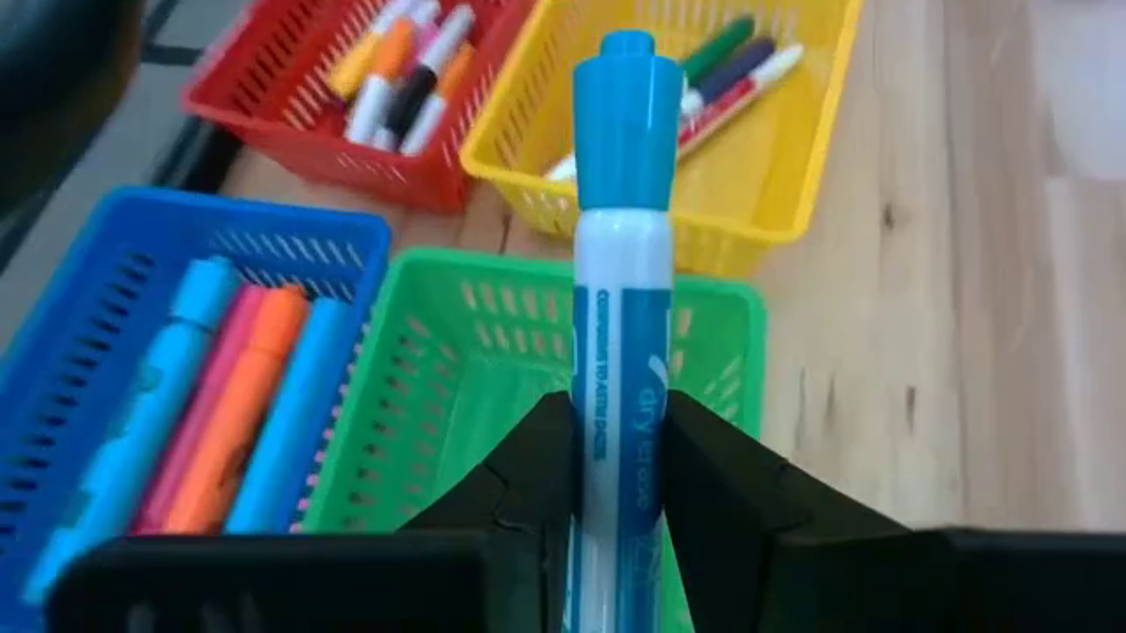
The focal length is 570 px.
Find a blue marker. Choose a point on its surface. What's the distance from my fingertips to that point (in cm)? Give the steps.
Where the fingertips would meet: at (619, 421), depth ≈ 11.0 cm
Blue marker: at (620, 301), depth ≈ 8.6 cm
Ahead = object depth - fingertip depth = 8.6 - 11.0 = -2.4 cm
Right of the fingertips ≈ -0.2 cm
Down from the fingertips ≈ -2.2 cm
Straight-line distance = sqrt(ahead^2 + right^2 + down^2) = sqrt((-2.4)^2 + (-0.2)^2 + (-2.2)^2) = 3.3 cm
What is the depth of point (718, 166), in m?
0.242
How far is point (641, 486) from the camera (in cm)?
8.8
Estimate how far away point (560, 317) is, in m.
0.188
